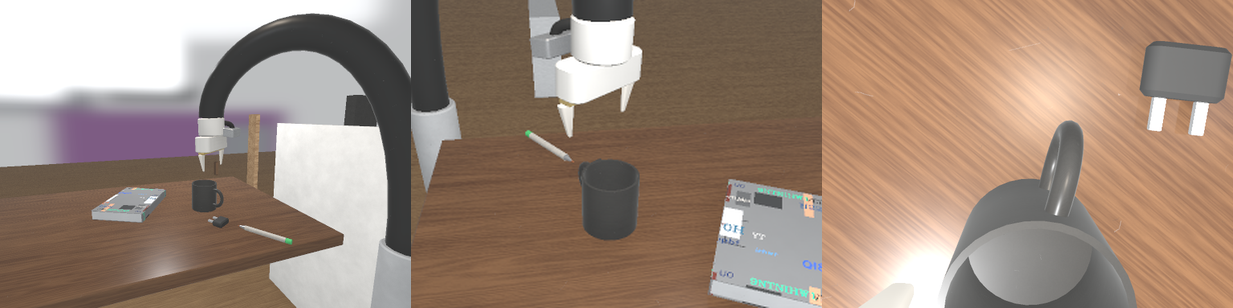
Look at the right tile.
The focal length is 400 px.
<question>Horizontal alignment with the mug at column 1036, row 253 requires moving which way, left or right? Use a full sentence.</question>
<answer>The mug at column 1036, row 253 is positioned to the gripper's left.</answer>
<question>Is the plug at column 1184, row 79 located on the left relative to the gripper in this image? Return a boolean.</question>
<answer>False</answer>
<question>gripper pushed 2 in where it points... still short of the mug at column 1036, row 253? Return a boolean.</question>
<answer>True</answer>
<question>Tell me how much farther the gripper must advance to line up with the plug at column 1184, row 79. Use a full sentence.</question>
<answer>The remaining forward travel before the fingers are even with the plug at column 1184, row 79 is 12 cm.</answer>
